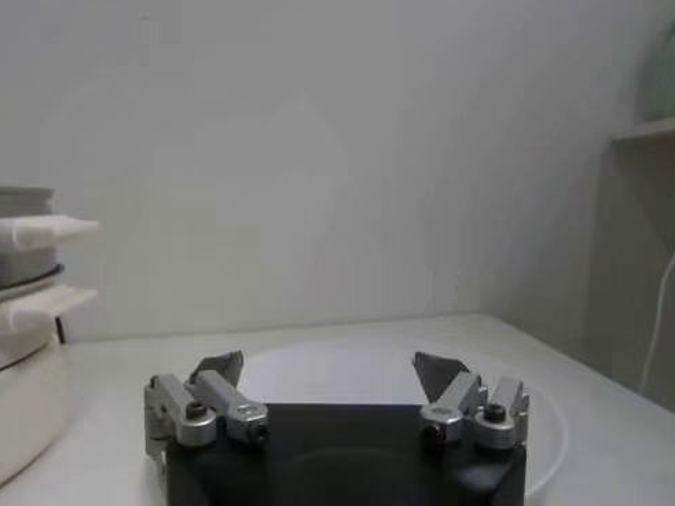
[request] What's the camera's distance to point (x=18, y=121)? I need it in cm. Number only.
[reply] 62.2
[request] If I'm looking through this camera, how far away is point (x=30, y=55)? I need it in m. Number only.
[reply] 0.615
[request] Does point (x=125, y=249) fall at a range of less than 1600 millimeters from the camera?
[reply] yep
